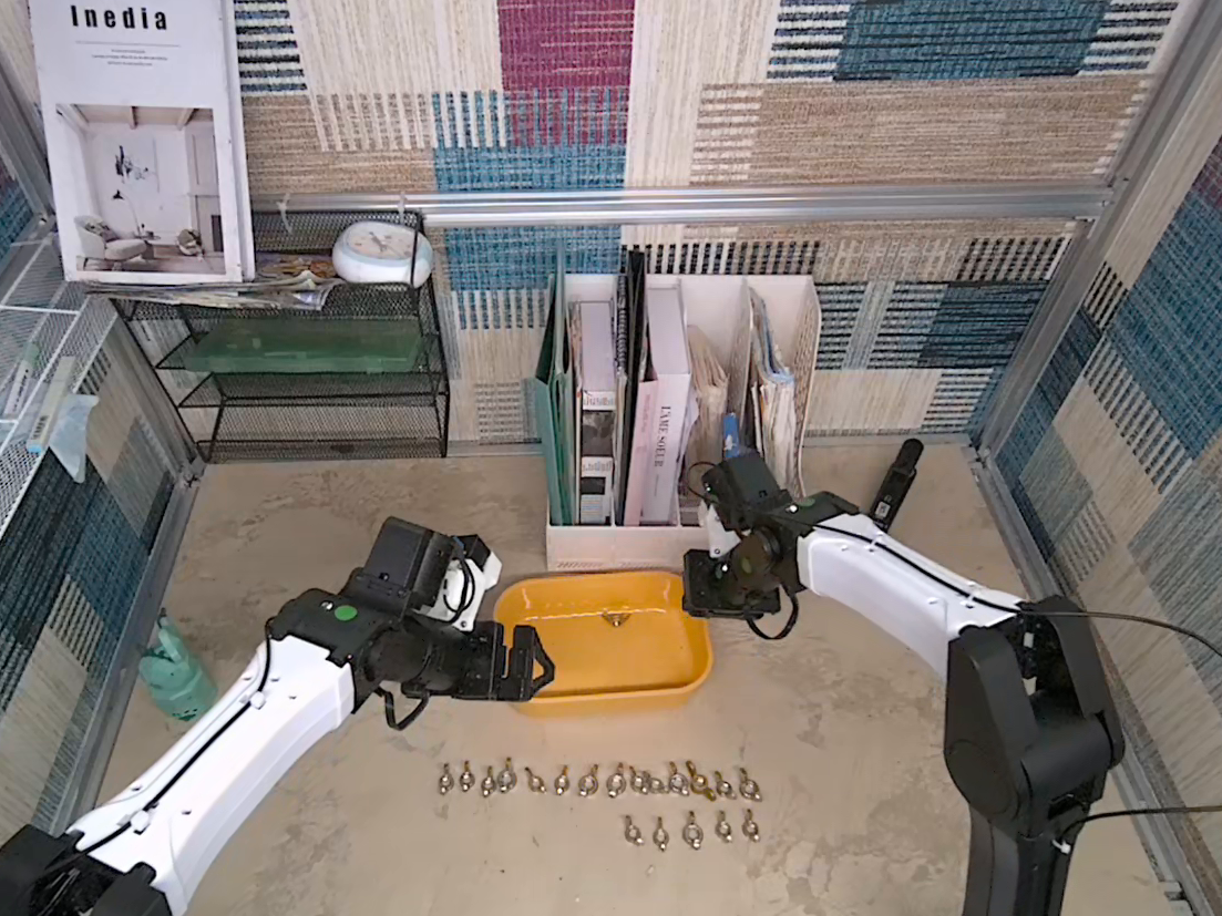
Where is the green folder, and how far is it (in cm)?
(555, 383), 86.4 cm
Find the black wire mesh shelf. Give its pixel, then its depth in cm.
(360, 371), 94.7 cm
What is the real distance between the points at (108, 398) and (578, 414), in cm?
62.1
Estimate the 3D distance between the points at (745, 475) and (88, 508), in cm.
78.3
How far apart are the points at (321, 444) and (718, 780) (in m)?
0.744
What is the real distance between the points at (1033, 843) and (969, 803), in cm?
4.5
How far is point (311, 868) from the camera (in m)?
0.862
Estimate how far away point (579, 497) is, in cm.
106.7
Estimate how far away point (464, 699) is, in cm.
72.6
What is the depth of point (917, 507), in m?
1.157
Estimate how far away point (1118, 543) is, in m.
0.999
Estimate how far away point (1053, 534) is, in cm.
113.1
